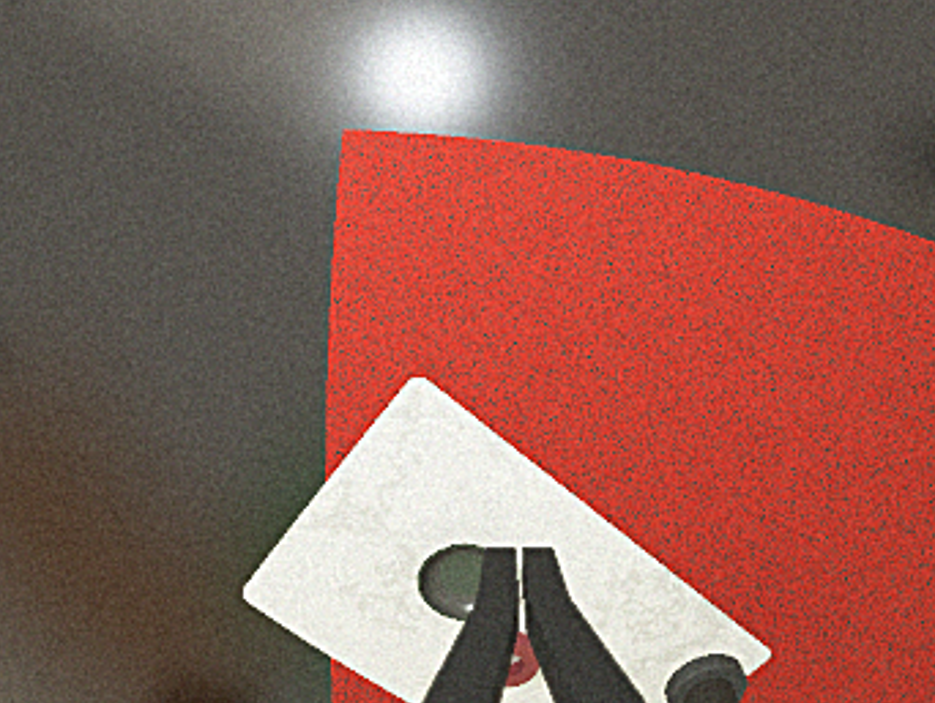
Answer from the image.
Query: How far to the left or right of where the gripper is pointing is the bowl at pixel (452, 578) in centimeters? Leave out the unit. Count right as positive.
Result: -3.6
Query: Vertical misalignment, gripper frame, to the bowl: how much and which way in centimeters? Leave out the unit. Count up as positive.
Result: -22.2
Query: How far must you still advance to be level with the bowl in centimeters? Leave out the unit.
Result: 30.1
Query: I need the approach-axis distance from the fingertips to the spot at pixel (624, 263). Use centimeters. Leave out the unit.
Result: 30.2
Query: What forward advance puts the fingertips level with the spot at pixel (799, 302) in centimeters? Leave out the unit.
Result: 30.0
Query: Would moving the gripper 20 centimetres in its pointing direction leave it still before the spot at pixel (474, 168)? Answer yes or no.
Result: Yes
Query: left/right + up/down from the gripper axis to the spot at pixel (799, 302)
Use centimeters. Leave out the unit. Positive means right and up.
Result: [+24.5, +3.2]
